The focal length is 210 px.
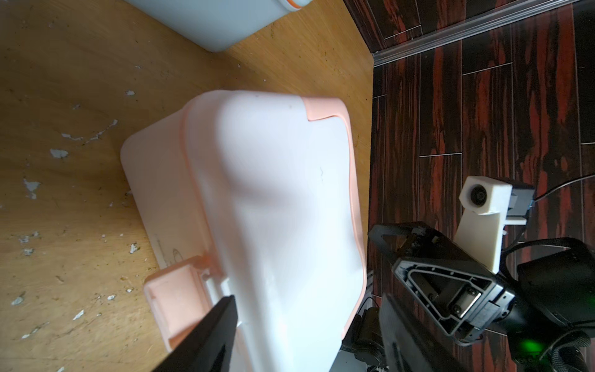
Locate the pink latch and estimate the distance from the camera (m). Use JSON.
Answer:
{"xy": [173, 300], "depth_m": 0.117}

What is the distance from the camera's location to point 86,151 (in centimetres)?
16.5

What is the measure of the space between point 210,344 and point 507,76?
83.9cm

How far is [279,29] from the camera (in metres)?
0.347

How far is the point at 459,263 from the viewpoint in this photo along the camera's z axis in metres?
0.191

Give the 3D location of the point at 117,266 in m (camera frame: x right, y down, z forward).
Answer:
(-0.163, 0.064, 0.181)

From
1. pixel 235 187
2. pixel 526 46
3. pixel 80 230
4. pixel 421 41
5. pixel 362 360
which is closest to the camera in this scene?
pixel 235 187

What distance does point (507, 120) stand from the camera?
0.561 m

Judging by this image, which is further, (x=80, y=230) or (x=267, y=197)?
(x=80, y=230)

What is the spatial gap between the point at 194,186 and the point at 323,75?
17.12 inches

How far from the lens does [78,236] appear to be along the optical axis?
0.161m

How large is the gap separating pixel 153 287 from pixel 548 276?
338 mm

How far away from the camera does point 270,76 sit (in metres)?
0.329

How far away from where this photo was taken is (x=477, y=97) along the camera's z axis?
60.3 centimetres

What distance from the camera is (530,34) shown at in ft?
1.803

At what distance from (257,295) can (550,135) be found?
2.509 feet

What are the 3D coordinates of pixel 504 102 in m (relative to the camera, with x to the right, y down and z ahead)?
(0.543, -0.220, 0.568)

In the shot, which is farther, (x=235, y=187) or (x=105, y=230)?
(x=105, y=230)
